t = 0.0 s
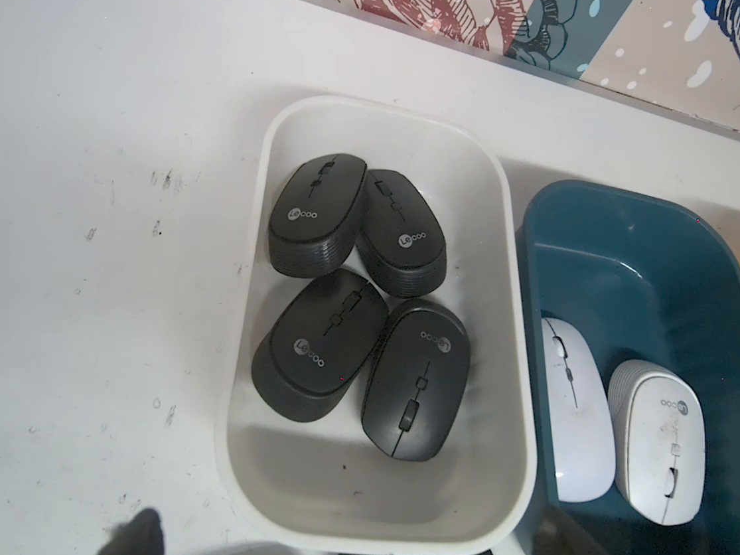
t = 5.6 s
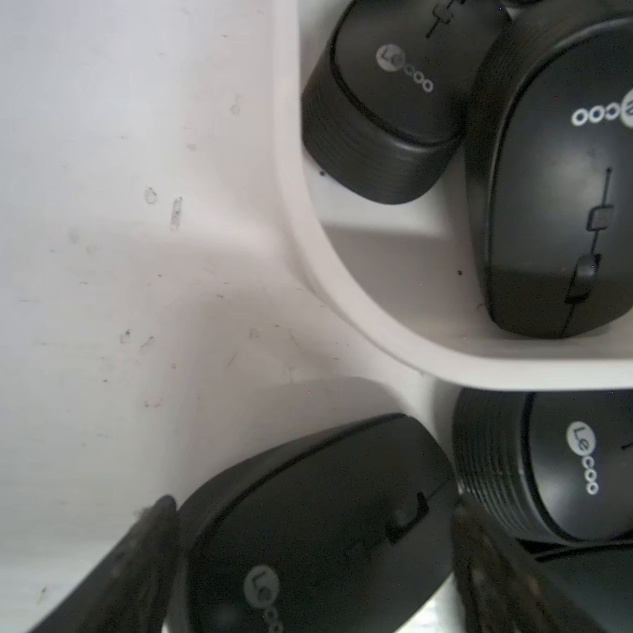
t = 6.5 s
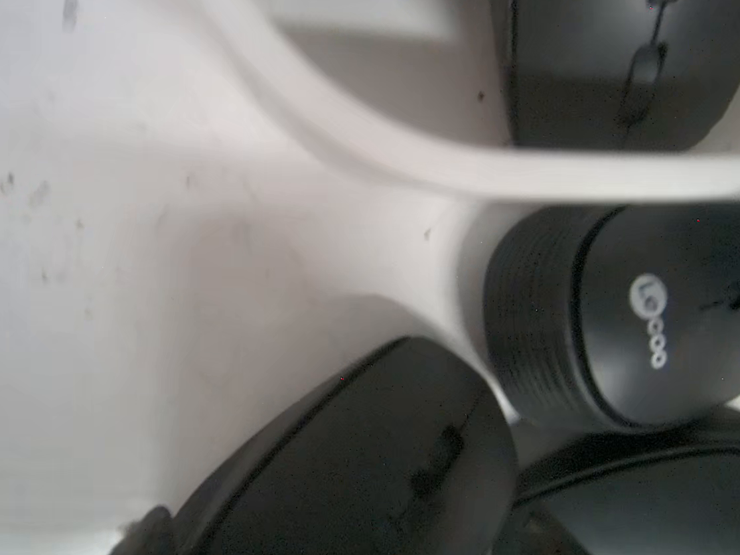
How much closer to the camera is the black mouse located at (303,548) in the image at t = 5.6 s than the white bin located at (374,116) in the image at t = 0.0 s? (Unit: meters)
0.210 m
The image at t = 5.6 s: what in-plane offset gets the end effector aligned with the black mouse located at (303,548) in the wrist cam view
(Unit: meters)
left by 0.003 m and down by 0.011 m
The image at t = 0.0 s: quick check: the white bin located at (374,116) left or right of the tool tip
right
